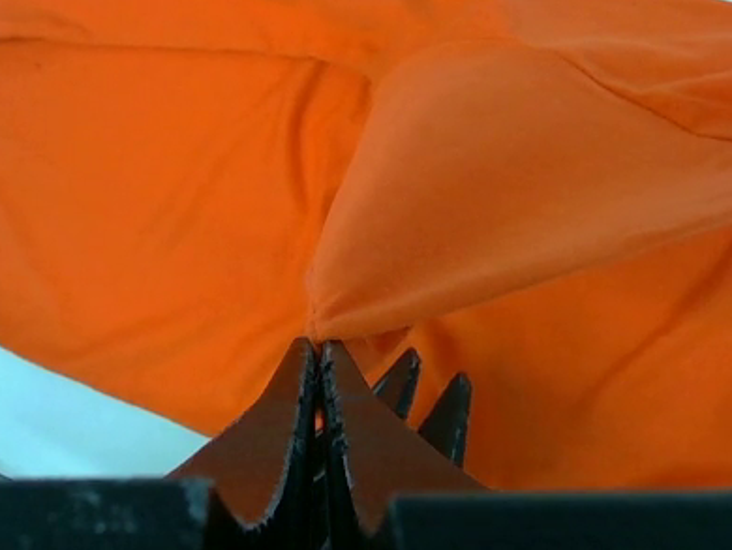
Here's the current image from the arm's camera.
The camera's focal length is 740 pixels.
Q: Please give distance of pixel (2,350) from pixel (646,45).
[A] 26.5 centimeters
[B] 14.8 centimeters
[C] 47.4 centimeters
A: C
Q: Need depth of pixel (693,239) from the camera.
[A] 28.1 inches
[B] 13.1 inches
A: B
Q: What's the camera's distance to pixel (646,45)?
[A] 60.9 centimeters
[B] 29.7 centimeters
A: B
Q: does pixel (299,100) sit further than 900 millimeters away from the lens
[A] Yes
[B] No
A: B
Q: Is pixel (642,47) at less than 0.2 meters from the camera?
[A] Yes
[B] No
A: B
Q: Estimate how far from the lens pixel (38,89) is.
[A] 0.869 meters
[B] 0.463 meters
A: B
